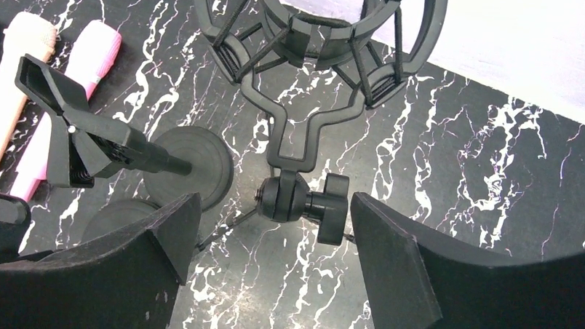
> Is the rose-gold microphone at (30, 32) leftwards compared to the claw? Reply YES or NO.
YES
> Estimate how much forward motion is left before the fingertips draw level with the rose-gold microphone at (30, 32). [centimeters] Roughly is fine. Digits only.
27
